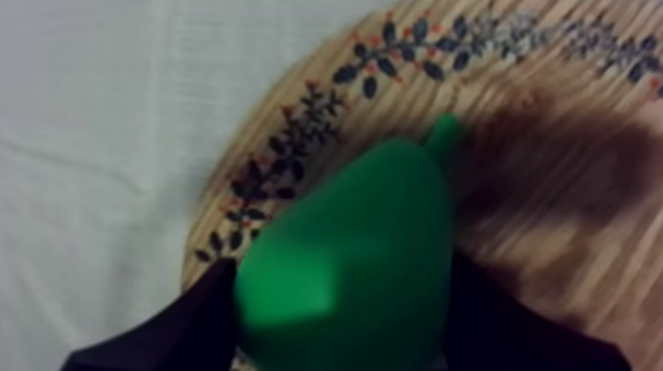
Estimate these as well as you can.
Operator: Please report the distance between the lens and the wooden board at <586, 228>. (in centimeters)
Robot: Maybe 15.2 centimeters.
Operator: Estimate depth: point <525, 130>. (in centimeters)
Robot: 15.1 centimeters from the camera.
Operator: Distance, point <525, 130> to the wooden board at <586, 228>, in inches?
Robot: Roughly 1.8 inches in a straight line.
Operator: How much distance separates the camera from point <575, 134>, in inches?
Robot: 5.7 inches.
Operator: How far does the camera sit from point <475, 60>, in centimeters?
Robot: The camera is 14.9 centimeters from point <475, 60>.
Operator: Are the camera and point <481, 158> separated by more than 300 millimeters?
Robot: nope
